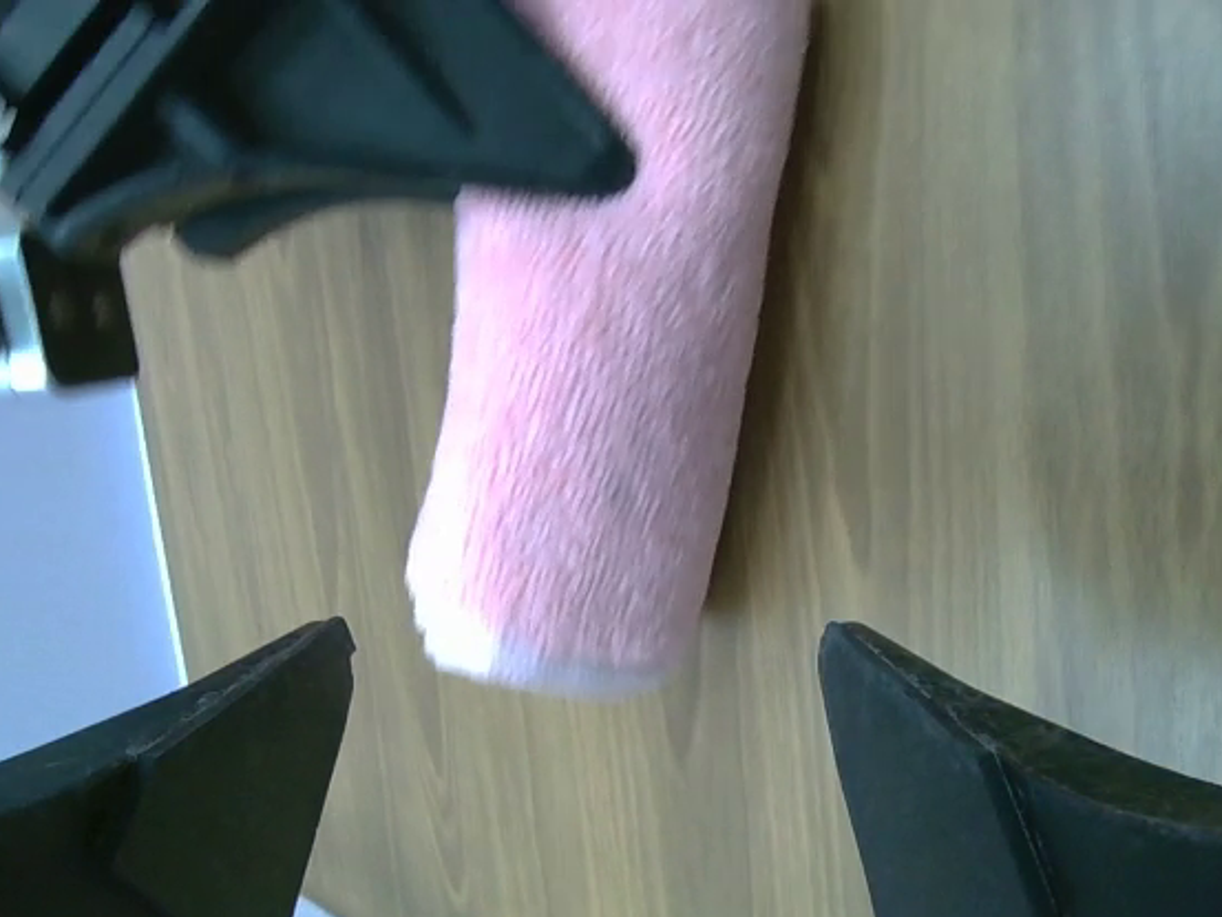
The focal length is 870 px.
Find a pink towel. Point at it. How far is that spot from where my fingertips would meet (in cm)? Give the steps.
Where the fingertips would meet: pixel (584, 637), depth ≈ 14.9 cm
Pink towel: pixel (604, 314), depth ≈ 18.8 cm
Forward = object depth - fingertip depth = 18.8 - 14.9 = 3.9 cm
Right of the fingertips ≈ 0.3 cm
Down from the fingertips ≈ -6.6 cm
Total distance = √(forward² + right² + down²) = √(3.9² + 0.3² + (-6.6)²) = 7.7 cm
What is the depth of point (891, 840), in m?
0.115
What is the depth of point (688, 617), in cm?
21.6
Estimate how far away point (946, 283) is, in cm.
19.1
